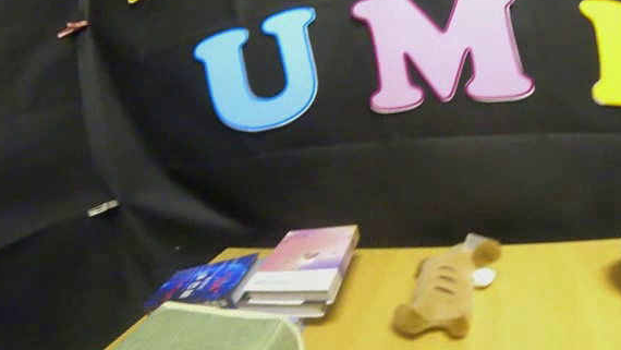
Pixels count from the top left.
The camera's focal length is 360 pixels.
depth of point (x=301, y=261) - 629 millimeters
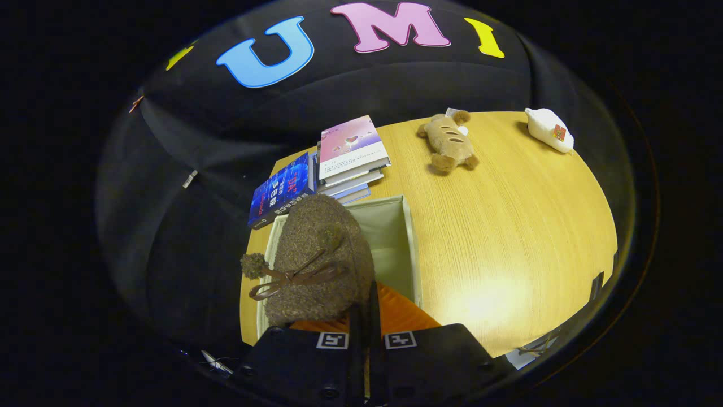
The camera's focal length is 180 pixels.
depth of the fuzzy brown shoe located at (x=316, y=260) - 123 millimeters
